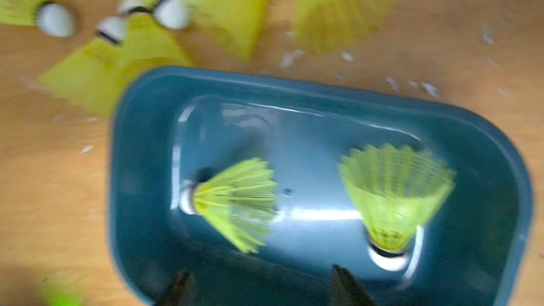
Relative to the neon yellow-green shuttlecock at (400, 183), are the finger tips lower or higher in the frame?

The finger tips are lower in the frame.

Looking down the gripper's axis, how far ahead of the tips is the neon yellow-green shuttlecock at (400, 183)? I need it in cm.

Looks like 7.0 cm.

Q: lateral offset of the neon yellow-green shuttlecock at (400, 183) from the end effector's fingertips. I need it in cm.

I'd say 9.1 cm right.

